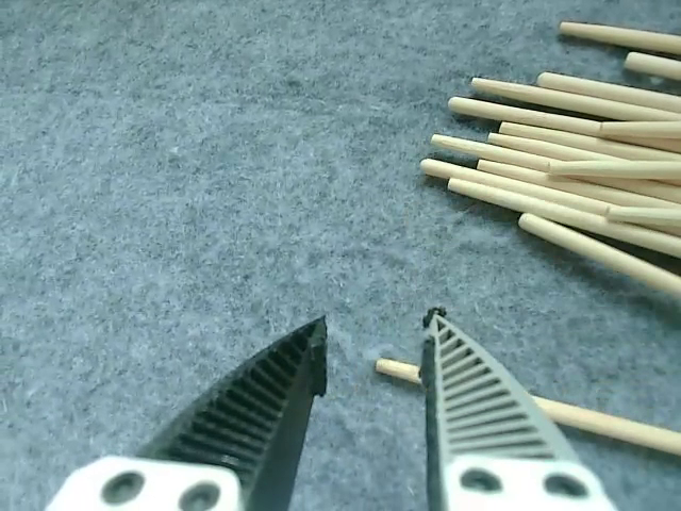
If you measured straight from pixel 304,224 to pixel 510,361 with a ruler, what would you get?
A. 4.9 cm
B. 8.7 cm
B
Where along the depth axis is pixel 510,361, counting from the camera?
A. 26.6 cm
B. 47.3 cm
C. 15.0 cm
C
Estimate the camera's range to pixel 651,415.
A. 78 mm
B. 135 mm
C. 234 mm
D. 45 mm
B
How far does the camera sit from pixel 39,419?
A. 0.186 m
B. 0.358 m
A
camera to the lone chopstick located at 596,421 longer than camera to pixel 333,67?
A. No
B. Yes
A
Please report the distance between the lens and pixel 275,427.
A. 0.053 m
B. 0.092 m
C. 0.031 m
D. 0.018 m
B
